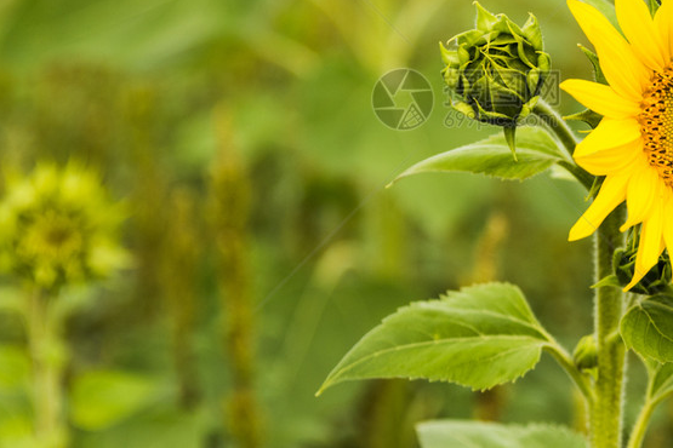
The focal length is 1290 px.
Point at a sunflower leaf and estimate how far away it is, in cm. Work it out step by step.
Pixel: (450, 340)
Edge pixels: (329, 374), (540, 326)
Size in pixels = √((540 − 329)² + (374 − 326)²) = 216 px
Physical size ≈ 7.2 cm
Distance from the camera = focal length × physical size ÷ size in pixels = 1290 × 7.2 ÷ 216 = 43.0 cm
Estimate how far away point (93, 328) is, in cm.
96.4
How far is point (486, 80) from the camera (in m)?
0.40
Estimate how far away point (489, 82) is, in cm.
39.9
